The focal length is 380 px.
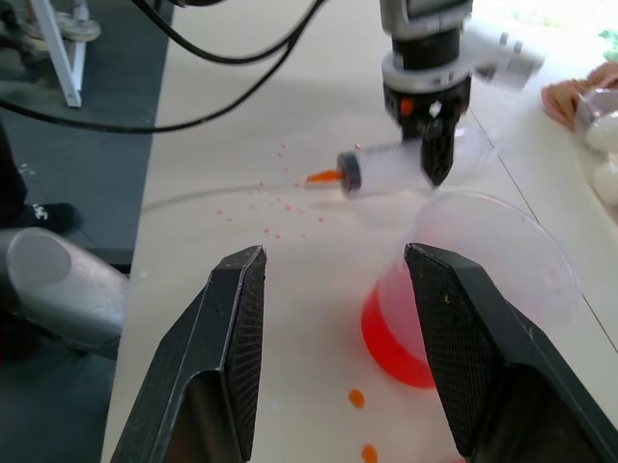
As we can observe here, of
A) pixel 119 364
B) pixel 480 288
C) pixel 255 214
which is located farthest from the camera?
pixel 255 214

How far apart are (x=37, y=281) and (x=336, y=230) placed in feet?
0.99

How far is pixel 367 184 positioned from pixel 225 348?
0.856ft

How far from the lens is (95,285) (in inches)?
16.32

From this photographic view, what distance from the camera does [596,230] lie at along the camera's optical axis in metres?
0.39

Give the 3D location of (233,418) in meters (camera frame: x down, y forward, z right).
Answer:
(0.032, 0.065, -0.012)

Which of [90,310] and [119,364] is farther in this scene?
[90,310]

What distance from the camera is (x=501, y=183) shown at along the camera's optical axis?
16.09 inches

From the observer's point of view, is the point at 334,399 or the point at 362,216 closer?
the point at 334,399

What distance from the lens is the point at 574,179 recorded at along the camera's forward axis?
17.27 inches

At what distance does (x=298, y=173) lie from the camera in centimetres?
35.5

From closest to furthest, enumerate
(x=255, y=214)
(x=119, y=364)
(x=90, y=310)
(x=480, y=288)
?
(x=480, y=288) < (x=119, y=364) < (x=255, y=214) < (x=90, y=310)

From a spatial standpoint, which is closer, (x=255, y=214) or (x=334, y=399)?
(x=334, y=399)

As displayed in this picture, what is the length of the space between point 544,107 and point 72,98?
4.756ft

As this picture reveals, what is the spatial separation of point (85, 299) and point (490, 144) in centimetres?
48.8

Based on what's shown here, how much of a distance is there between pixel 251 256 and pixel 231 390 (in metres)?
0.03

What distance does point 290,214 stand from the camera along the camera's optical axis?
32.4cm

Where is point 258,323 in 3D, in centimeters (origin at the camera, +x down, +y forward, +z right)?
(2.0, 8.1, -1.0)

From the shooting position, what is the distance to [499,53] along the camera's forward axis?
252 mm

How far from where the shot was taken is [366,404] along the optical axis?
0.798 feet

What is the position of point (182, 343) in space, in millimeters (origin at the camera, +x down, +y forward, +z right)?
(19, 64, -20)

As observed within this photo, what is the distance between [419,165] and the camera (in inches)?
12.03

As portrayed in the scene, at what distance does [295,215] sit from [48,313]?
280 mm
